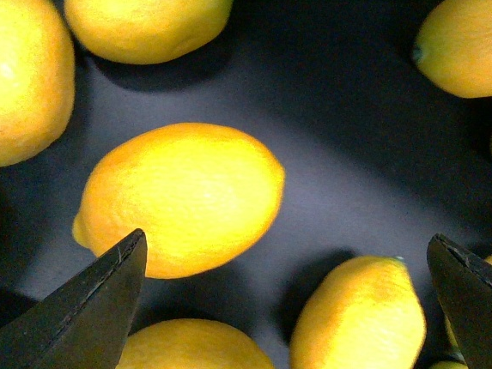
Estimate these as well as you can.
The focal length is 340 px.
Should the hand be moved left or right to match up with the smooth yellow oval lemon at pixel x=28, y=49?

The smooth yellow oval lemon at pixel x=28, y=49? left.

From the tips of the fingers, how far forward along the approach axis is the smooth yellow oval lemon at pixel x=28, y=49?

That'd be 0.057 m.

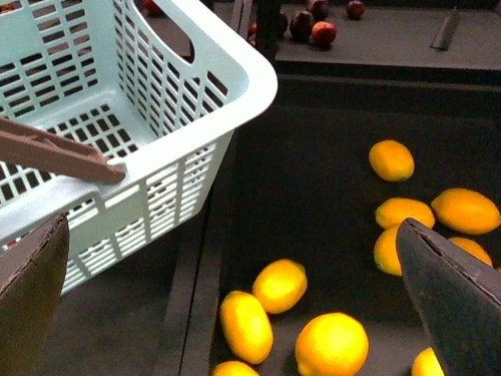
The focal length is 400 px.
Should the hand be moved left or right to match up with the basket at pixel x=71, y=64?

The basket? left.

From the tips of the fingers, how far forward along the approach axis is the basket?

That'd be 0.351 m.

